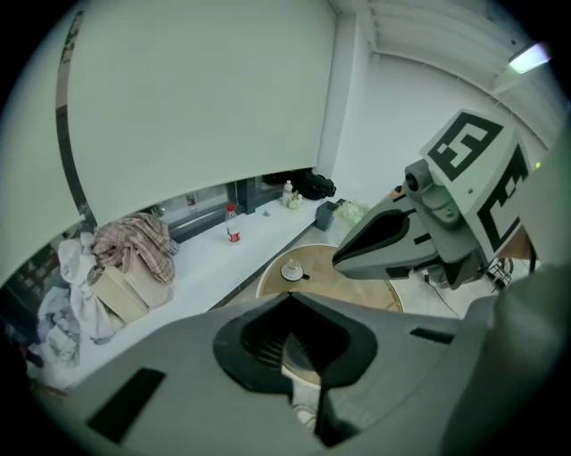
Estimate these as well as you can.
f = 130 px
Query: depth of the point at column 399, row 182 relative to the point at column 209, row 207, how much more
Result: Roughly 0.951 m farther from the camera.
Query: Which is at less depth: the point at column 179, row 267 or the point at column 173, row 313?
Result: The point at column 173, row 313, it seems.
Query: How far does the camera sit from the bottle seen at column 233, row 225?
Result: Somewhere near 0.638 m.
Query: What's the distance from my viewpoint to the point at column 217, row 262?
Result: About 0.615 m from the camera.
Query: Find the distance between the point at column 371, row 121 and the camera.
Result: It's 1.641 m away.
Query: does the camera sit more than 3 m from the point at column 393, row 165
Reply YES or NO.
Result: NO
